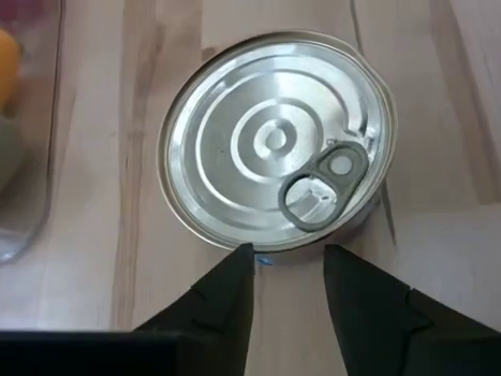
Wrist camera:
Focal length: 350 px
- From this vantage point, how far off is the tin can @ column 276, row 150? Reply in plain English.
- About 12 cm.
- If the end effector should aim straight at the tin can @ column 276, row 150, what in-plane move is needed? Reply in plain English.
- That's 0 cm to the left and 3 cm up.
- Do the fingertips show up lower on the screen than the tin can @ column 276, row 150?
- Yes.
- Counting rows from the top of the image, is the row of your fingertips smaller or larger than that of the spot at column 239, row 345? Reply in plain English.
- The row number is smaller for the fingertips.
